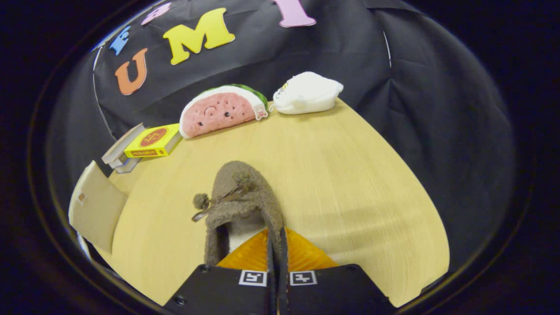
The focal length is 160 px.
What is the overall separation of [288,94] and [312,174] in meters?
0.264

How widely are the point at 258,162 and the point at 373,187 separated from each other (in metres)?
0.214

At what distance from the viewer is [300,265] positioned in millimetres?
78

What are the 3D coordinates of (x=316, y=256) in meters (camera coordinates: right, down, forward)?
(0.026, 0.082, 0.090)

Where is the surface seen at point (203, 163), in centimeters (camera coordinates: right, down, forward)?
(-18.2, 1.6, 34.5)

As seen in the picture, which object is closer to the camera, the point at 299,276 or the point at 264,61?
the point at 299,276

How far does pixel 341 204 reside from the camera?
19.5cm

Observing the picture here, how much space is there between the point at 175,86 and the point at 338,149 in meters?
0.838

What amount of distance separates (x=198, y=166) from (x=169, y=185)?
0.096 metres

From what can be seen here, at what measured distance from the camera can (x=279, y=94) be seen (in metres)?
0.422

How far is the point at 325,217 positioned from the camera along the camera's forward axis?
0.184 metres

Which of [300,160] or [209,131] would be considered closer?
[300,160]

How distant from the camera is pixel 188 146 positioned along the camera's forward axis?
1.483 ft

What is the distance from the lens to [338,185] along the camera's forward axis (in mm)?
222

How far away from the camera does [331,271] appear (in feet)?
0.199

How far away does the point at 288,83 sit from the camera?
1.303ft

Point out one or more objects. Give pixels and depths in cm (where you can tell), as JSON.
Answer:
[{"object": "brown fleece slipper", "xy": [240, 204]}, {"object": "white plush", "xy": [307, 93], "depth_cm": 36.7}, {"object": "small pompom tie", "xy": [202, 200]}, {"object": "pale wooden table", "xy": [357, 177], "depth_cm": 22.4}, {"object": "watermelon-slice plush", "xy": [221, 111], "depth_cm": 42.5}, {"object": "yellow box", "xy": [155, 141], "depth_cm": 44.6}]

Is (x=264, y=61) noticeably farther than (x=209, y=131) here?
Yes
